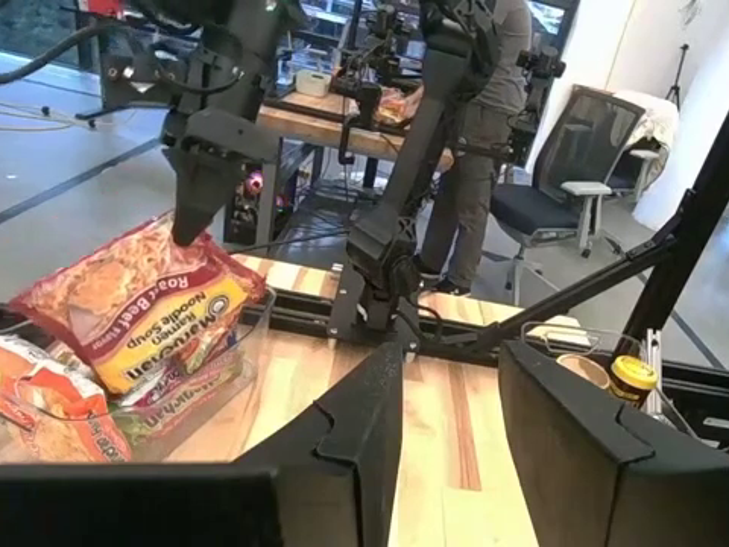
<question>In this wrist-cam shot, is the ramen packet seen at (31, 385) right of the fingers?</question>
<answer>no</answer>
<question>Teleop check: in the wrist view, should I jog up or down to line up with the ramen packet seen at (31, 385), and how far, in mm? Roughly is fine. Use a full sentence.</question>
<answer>For the arm to point straight at the ramen packet seen at (31, 385), its up/down shift in the gripper's own frame is 139 millimetres down.</answer>
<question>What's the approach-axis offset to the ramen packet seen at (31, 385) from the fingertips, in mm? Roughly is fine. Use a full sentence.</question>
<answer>Moving straight along its axis, the tool tip reaches the level of the ramen packet seen at (31, 385) after 209 millimetres.</answer>
